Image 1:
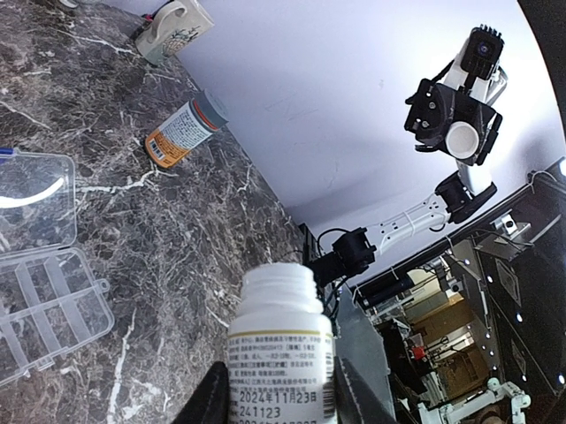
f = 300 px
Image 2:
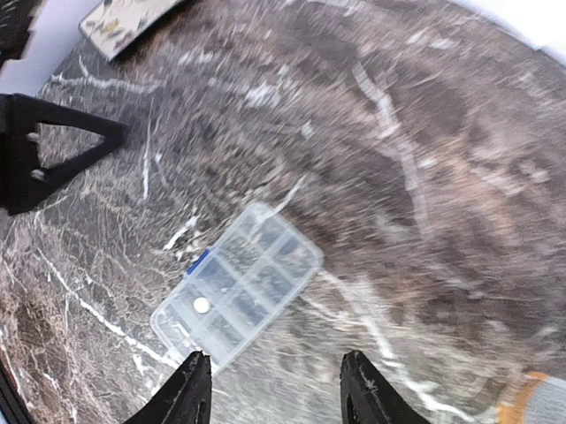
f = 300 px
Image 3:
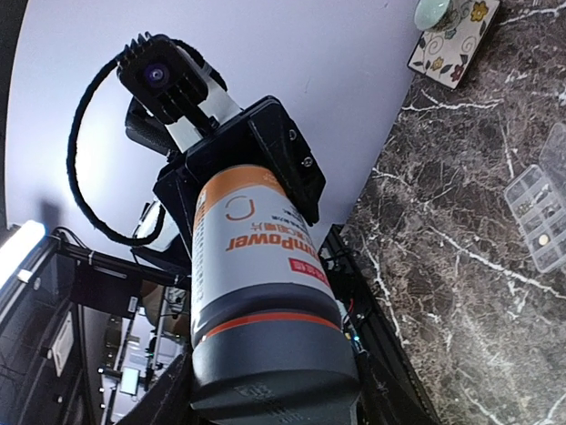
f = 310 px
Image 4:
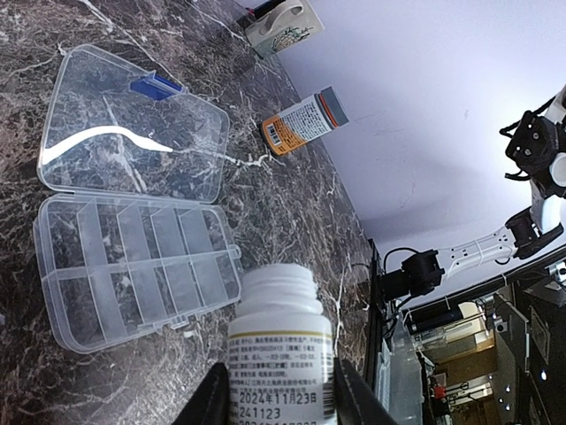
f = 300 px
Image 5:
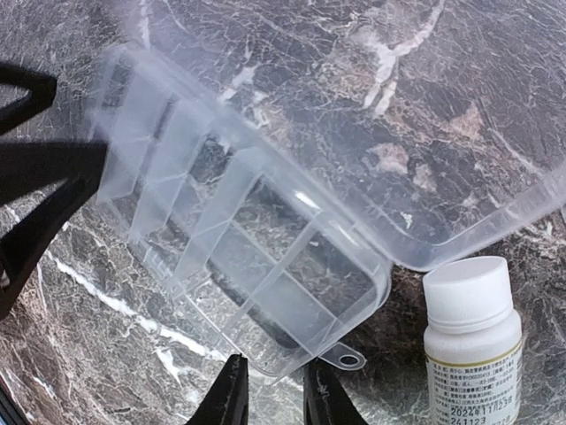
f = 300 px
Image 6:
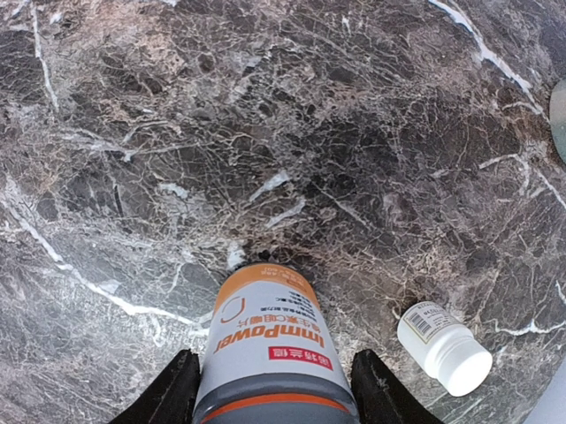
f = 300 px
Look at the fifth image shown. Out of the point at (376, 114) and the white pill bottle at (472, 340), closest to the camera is the white pill bottle at (472, 340).
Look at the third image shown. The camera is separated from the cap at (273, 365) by 6.9 cm.
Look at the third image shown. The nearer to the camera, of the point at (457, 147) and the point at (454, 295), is the point at (454, 295).
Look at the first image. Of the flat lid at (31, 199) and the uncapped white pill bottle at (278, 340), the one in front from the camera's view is the uncapped white pill bottle.
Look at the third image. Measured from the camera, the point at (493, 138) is 39.5 cm away.
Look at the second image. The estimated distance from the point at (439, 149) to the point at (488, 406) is 20.6 cm.
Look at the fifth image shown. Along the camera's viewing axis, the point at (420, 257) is 10.0 cm out.
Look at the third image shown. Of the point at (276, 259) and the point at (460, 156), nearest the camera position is the point at (276, 259).
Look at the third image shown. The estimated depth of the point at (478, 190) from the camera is 41.1 cm.
